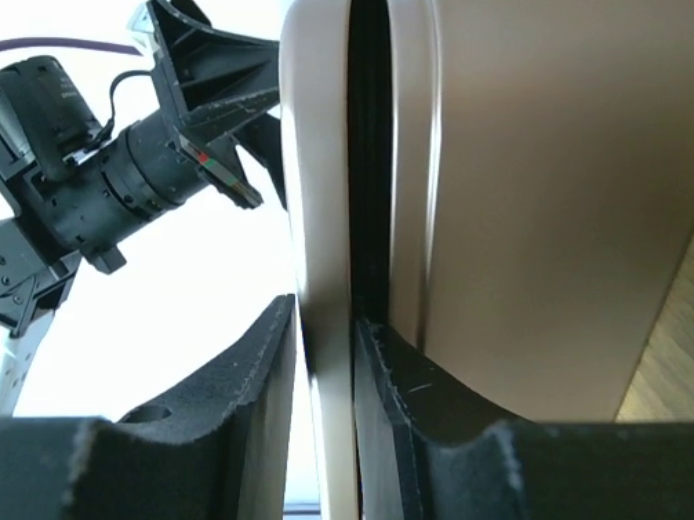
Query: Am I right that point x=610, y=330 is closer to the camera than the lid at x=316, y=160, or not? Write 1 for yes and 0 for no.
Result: 0
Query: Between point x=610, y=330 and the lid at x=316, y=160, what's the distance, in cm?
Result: Roughly 8.5 centimetres.
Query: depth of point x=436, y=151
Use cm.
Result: Roughly 11.0 centimetres.
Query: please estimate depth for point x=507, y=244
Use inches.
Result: Roughly 4.8 inches.
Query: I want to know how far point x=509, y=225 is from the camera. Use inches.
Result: Roughly 4.7 inches.
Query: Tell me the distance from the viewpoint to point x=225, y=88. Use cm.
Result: Roughly 30.4 centimetres.
